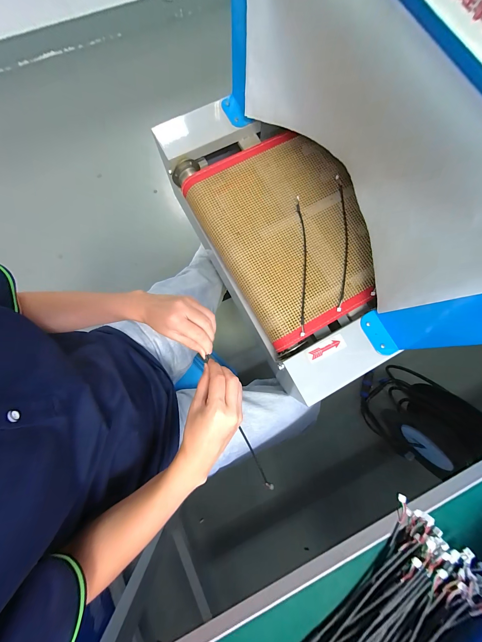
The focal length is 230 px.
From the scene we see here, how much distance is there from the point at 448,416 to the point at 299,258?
2.419 feet

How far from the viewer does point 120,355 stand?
0.387 metres

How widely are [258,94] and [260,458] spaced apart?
1.227 metres

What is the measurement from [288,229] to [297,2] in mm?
268

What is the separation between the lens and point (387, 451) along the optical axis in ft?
2.948

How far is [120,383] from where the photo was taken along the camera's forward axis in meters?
0.351

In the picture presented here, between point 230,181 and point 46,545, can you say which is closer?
point 46,545

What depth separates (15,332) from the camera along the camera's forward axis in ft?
0.876

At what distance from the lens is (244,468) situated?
1.056 m

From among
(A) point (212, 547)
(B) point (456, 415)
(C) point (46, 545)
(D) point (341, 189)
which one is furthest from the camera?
(A) point (212, 547)

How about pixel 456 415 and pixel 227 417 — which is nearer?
pixel 227 417

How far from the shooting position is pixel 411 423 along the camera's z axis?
30.67 inches

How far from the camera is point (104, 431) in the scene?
1.014ft

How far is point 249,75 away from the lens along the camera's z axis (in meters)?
0.406

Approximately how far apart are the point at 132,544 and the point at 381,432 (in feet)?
3.198

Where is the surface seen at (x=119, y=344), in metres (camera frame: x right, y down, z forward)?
(-0.217, 0.043, 0.404)

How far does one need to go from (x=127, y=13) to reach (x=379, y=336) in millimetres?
2257

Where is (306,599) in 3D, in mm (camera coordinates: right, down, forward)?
(65, 279, 227)

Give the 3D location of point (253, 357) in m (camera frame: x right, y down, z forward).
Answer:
(0.055, 0.165, 1.029)

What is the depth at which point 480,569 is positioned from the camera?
23.4 centimetres

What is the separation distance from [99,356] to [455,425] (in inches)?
38.40

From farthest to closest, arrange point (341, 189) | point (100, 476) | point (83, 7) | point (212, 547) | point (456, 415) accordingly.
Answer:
point (83, 7) → point (212, 547) → point (456, 415) → point (341, 189) → point (100, 476)
